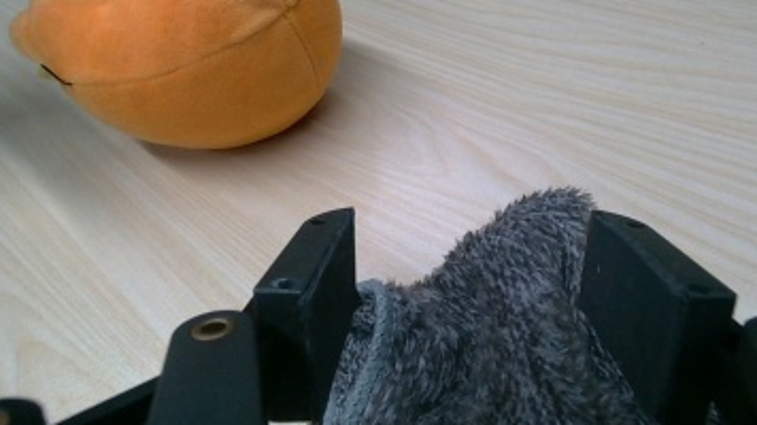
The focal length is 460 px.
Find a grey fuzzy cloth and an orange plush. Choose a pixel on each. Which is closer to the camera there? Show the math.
Grey fuzzy cloth: pixel (479, 379), depth ≈ 12.2 cm
Orange plush: pixel (186, 41), depth ≈ 18.4 cm
Depths: 12.2 < 18.4
Answer: grey fuzzy cloth
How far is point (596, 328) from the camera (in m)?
0.100
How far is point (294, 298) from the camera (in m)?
0.069
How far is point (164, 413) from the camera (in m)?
0.050
